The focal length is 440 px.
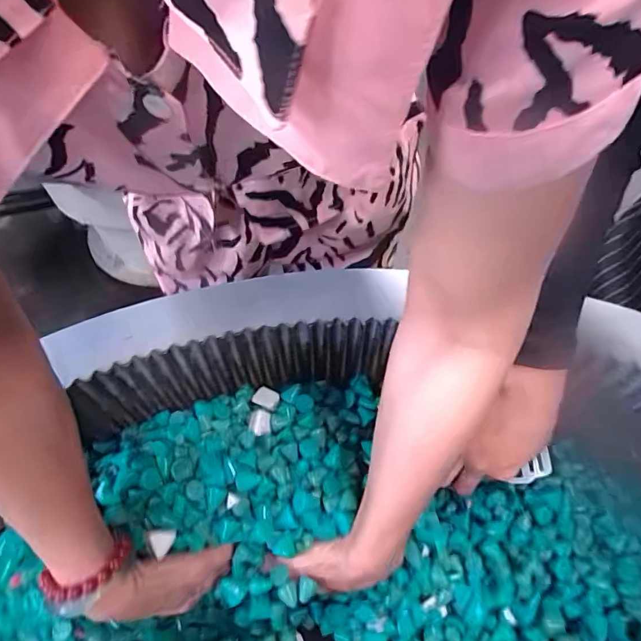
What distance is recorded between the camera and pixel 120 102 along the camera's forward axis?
188mm

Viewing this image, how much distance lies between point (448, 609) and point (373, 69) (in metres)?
0.485

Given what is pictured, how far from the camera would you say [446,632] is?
1.402 ft

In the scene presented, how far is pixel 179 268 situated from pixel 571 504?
0.494 m

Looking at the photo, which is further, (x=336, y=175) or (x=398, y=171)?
(x=398, y=171)

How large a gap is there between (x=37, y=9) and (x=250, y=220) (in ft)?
1.063

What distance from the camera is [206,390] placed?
0.438 meters

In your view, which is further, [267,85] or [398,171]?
[398,171]

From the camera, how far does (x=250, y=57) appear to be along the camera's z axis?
13.7 centimetres

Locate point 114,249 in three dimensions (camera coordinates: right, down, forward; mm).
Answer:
(-628, -213, 1297)

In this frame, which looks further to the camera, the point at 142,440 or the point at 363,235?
the point at 363,235

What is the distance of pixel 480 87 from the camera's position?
14.1cm

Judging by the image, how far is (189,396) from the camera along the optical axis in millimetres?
435

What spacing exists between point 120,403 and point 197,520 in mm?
132

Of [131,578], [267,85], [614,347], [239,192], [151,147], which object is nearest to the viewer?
[267,85]

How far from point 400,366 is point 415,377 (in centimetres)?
1.9

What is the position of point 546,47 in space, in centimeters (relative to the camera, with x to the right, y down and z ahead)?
(6.3, -7.6, 12.5)

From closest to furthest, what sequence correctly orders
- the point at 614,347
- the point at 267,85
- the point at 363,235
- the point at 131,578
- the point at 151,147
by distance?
the point at 267,85 → the point at 151,147 → the point at 131,578 → the point at 614,347 → the point at 363,235

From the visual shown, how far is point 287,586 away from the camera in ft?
1.136

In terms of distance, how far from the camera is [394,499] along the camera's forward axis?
0.976 ft

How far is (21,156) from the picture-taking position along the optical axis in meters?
0.166

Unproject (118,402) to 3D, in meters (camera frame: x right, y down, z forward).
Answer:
(-0.189, 0.076, 0.395)

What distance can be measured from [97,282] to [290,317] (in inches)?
46.20
